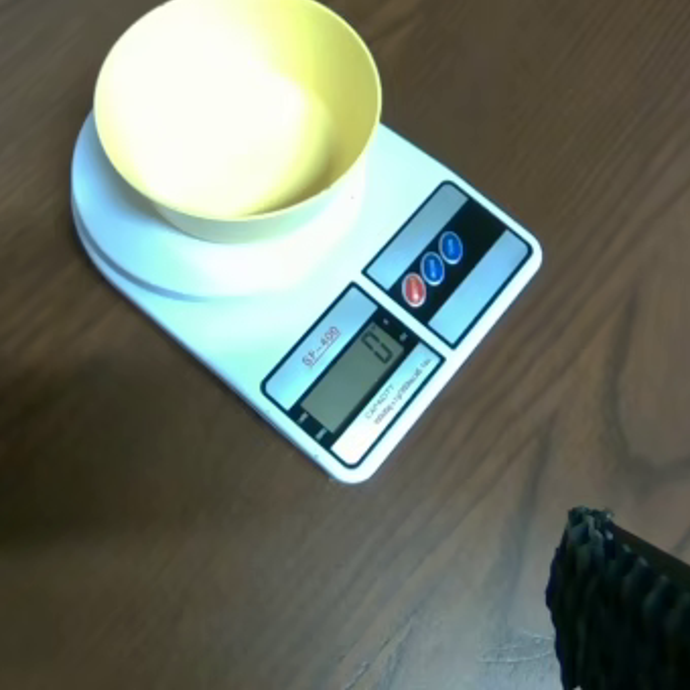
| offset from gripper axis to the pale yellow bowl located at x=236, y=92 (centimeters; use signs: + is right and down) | [-0.8, -3.3] |
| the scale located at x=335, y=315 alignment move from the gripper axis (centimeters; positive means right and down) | [3.8, 5.7] |
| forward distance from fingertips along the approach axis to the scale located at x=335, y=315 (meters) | 0.202 |
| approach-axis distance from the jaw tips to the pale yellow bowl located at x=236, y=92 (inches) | 10.2 |
